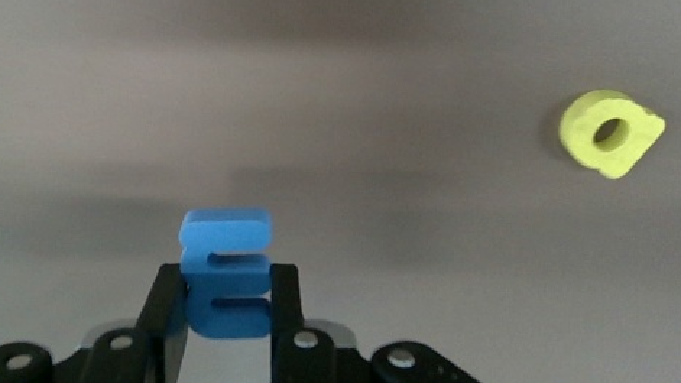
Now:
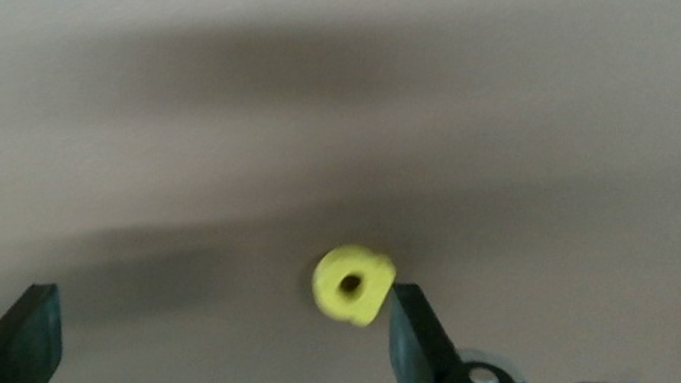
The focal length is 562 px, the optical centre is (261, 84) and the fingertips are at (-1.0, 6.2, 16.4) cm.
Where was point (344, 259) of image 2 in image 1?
[598, 108]
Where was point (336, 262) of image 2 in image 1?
[588, 112]
